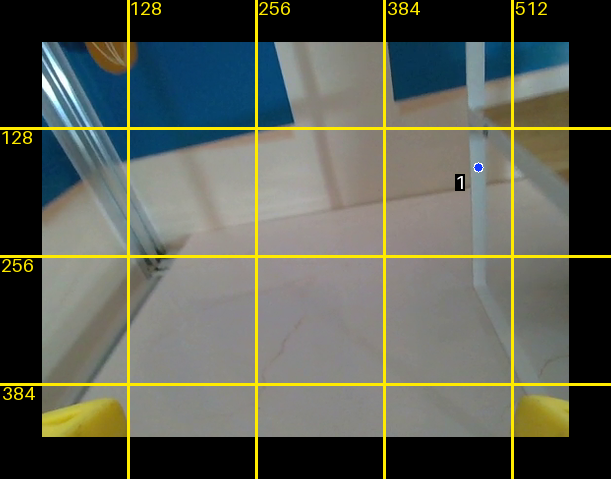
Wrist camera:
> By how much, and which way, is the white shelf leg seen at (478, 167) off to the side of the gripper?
12.3 centimeters right
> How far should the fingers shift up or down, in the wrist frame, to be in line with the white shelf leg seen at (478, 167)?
1.8 centimeters up
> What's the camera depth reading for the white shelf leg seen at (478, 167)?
29.1 centimeters
